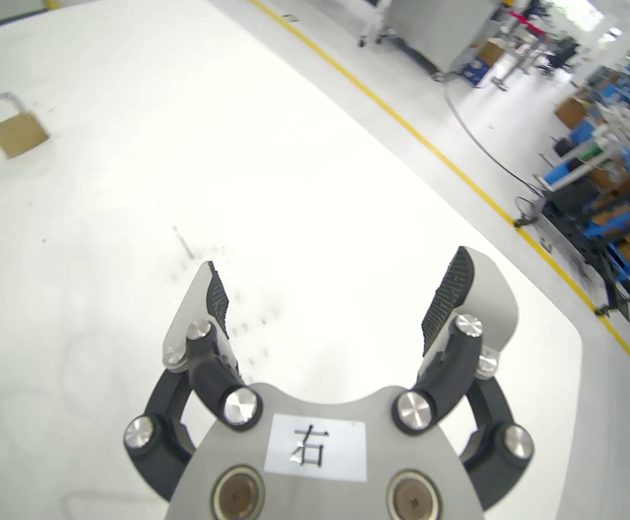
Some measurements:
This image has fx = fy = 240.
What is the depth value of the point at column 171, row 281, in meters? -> 0.210 meters
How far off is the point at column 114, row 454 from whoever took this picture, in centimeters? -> 15.0 centimeters
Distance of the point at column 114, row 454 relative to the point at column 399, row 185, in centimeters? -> 43.1 centimeters
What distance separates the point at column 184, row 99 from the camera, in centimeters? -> 30.6 centimeters
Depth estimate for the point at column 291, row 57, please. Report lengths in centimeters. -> 171.1 centimeters
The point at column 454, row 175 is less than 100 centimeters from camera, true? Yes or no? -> no
